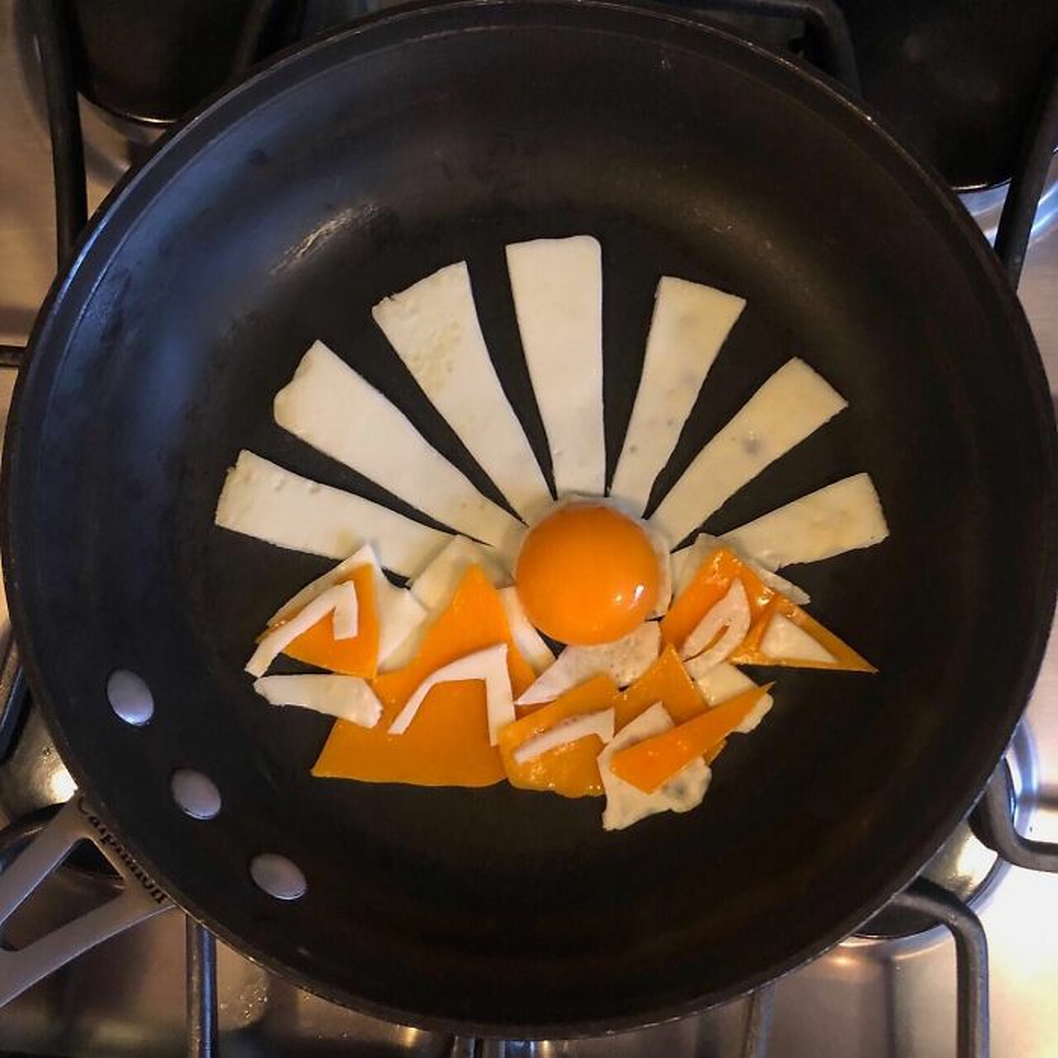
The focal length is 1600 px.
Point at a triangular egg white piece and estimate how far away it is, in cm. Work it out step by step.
Position in the image: (597, 664)
Endpoints: (516, 703), (659, 640)
Size in pixels = sqrt((659 - 516)**2 + (703 - 640)**2) = 156 px
Real size ~ 4.3 cm
Depth = focal length * real size / size in pixels = 1600 * 4.3 / 156 = 44.1 cm
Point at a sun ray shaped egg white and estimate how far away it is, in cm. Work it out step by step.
Position in the image: (463, 380)
Endpoints: (411, 286), (535, 516)
Size in pixels = sqrt((535 - 411)**2 + (516 - 286)**2) = 261 px
Real size ~ 7.3 cm
Depth = focal length * real size / size in pixels = 1600 * 7.3 / 261 = 44.8 cm
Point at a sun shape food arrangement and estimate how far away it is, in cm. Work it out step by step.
Position in the image: (547, 563)
Endpoints: (216, 522), (887, 531)
Size in pixels = sqrt((887 - 216)**2 + (531 - 522)**2) = 671 px
Real size ~ 18.6 cm
Depth = focal length * real size / size in pixels = 1600 * 18.6 / 671 = 44.4 cm
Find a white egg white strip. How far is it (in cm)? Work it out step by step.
Position in the image: (564, 351)
Endpoints: (549, 239), (582, 490)
Size in pixels = sqrt((582 - 549)**2 + (490 - 239)**2) = 253 px
Real size ~ 7.1 cm
Depth = focal length * real size / size in pixels = 1600 * 7.1 / 253 = 44.9 cm
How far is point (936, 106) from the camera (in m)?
0.44
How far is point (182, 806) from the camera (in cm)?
43.5
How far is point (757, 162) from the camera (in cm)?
44.3
